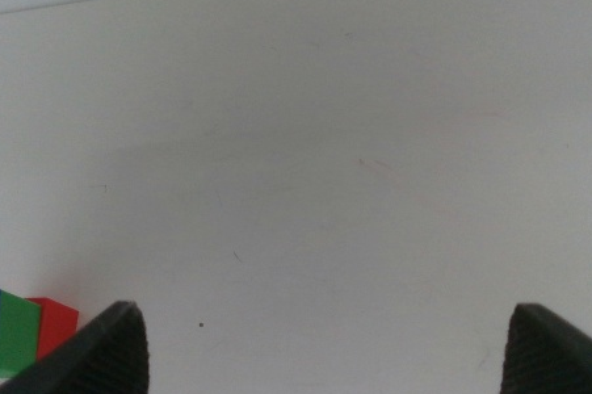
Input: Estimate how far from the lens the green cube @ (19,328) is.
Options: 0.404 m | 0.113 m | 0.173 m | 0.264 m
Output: 0.404 m
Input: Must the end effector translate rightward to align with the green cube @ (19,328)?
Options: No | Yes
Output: No
